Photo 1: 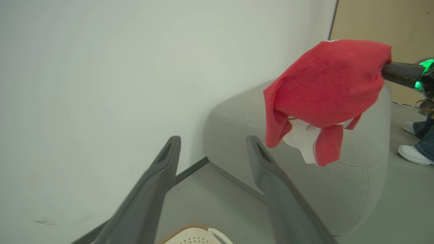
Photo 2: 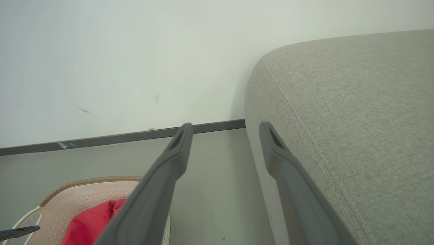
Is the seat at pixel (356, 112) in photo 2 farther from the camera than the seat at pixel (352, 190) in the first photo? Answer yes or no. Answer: no
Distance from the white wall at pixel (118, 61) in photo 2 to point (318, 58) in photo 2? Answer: around 474 mm
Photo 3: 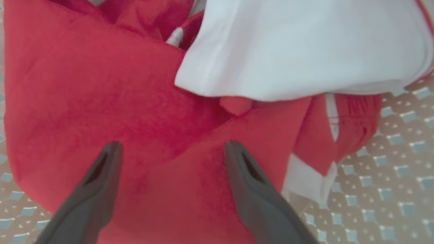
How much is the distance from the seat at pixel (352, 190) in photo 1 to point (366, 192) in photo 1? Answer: around 27 mm
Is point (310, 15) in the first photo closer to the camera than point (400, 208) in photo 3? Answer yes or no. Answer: no
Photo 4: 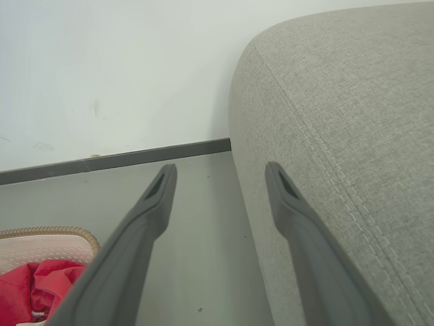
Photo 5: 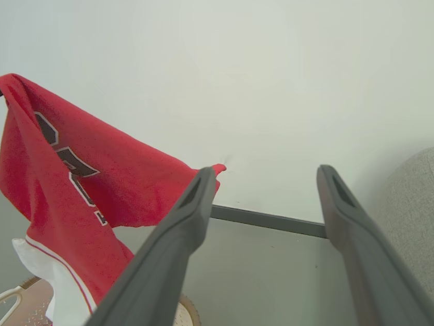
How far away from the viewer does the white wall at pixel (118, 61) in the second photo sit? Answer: around 445 mm
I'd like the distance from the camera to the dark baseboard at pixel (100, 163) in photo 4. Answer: around 578 mm
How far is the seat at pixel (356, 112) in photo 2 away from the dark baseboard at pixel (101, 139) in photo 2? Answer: around 774 mm
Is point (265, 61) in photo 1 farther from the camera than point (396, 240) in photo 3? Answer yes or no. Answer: yes
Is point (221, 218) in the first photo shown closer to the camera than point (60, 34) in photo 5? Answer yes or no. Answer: no
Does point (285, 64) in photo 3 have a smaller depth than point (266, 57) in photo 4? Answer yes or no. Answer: yes
